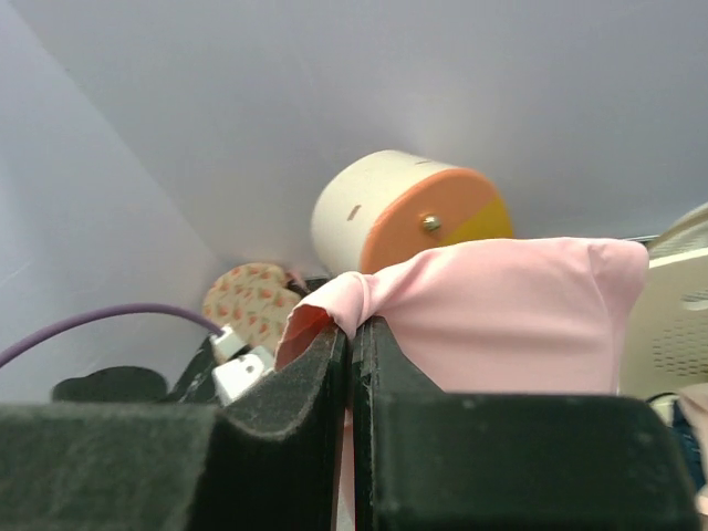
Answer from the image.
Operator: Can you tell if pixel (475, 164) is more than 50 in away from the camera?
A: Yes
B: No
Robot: B: No
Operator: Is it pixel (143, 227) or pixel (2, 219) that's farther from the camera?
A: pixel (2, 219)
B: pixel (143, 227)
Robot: B: pixel (143, 227)
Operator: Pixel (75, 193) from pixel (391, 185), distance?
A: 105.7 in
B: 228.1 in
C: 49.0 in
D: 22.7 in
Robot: D: 22.7 in
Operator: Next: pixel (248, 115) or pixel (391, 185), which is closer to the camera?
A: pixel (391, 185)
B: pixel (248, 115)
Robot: A: pixel (391, 185)
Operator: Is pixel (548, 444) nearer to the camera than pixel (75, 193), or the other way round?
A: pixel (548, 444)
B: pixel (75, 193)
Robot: A: pixel (548, 444)
